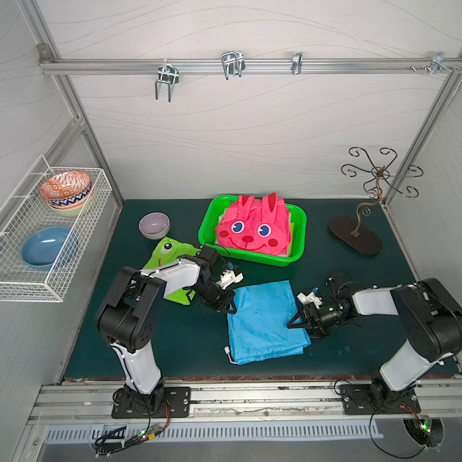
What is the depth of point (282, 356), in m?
0.82
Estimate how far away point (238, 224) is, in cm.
105.4
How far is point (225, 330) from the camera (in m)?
0.86
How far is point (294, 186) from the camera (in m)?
1.20
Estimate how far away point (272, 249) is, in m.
0.99
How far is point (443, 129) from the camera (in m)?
0.94
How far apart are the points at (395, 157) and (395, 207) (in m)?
0.41
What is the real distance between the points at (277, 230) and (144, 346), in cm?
64.3
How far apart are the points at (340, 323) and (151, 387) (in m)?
0.52
